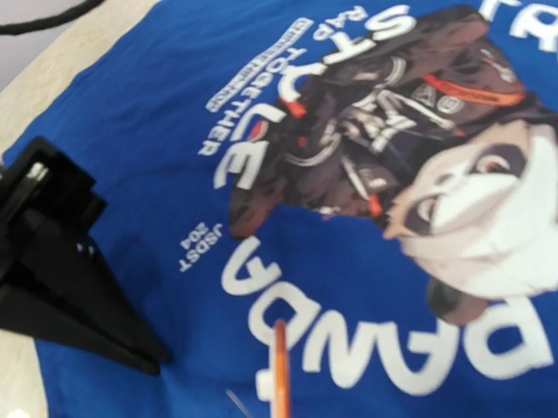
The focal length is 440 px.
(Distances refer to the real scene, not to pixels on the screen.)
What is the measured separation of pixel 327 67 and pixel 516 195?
14.0 centimetres

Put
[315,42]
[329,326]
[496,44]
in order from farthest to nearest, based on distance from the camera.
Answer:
[315,42]
[496,44]
[329,326]

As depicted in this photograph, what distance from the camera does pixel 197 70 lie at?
0.327 m

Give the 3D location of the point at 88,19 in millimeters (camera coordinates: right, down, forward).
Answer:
(-261, -266, 567)

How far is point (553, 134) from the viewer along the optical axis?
16.8 centimetres

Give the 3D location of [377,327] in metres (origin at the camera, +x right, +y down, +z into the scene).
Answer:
(0.039, 0.045, 0.162)

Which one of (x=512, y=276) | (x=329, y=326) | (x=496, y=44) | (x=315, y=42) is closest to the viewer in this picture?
(x=512, y=276)

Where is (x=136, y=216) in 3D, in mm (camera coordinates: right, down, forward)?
(-84, 4, 265)

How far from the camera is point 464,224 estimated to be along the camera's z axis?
0.549 ft

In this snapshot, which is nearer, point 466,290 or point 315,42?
point 466,290

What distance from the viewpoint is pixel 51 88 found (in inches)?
19.01

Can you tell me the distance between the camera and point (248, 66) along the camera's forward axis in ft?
0.972

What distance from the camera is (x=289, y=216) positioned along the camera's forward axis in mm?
211

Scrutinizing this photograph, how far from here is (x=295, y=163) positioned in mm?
228

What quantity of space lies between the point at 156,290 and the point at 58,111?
287mm

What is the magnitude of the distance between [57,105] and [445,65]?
1.256ft

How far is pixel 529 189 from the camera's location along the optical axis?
161mm

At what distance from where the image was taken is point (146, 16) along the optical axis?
444 mm

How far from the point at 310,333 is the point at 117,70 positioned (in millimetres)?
337

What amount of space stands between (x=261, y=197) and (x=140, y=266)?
79 millimetres

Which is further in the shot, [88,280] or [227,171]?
[227,171]

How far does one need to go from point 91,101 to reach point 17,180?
0.247 m

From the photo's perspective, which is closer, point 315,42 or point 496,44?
point 496,44
